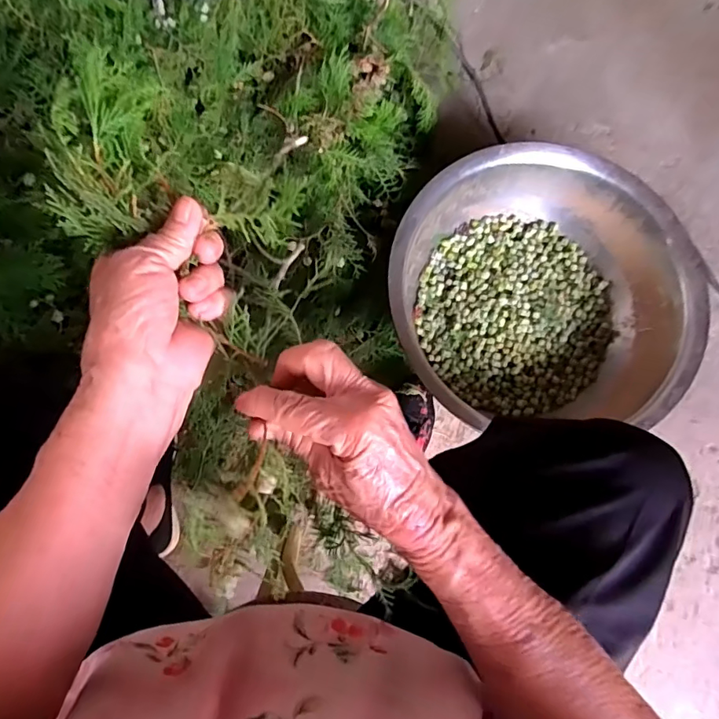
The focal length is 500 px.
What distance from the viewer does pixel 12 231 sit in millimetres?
600

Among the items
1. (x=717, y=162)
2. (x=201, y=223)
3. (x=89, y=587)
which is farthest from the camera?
(x=717, y=162)

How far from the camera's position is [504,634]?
27.3 centimetres

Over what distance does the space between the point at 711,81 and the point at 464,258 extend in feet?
2.020

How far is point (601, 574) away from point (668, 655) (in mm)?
558

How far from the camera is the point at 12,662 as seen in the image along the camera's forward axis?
21.4 centimetres

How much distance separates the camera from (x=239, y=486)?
25.2 cm

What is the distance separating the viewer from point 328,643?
33.4 cm

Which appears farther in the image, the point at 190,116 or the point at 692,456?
the point at 692,456

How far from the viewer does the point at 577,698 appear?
10.08 inches

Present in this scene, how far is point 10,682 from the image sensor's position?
0.699ft

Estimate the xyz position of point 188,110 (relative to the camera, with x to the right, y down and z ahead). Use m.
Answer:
(-0.237, -0.342, 0.703)

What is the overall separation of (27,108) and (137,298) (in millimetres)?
563

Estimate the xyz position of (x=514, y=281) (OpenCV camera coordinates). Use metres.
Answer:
(0.251, -0.125, 0.834)

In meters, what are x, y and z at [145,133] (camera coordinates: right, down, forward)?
(-0.270, -0.283, 0.636)

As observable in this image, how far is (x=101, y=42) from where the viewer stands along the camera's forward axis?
633 millimetres

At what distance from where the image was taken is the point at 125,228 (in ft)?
0.919

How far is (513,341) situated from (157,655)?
665 mm

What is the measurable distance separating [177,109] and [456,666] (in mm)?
723

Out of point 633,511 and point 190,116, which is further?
point 190,116

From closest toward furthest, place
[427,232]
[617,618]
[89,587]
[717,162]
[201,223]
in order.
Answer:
[89,587] → [201,223] → [617,618] → [427,232] → [717,162]

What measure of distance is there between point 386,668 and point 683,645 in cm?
68.0

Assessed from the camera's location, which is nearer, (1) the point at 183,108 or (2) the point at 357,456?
(2) the point at 357,456
